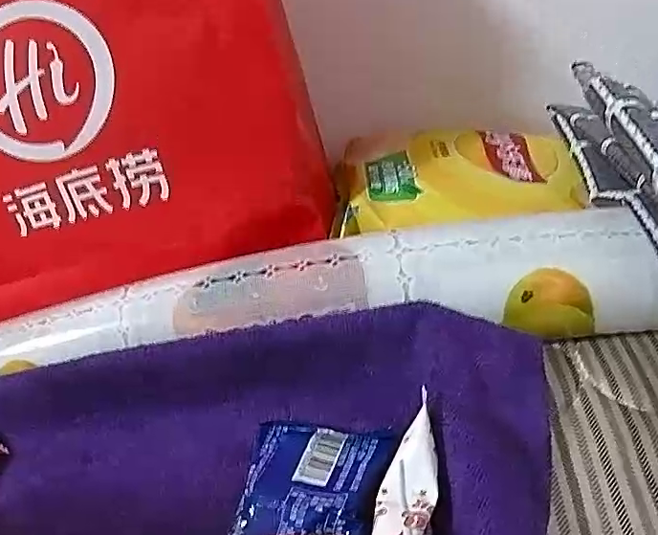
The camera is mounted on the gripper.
Point <590, 249> is how far from the camera?
About 242 millimetres.
Give the depth of point <523, 466> relative to the camera.
About 172 millimetres.
Is the distance from the camera to point <39, 295> greater than the distance to point <235, 36>? True or false?
True.
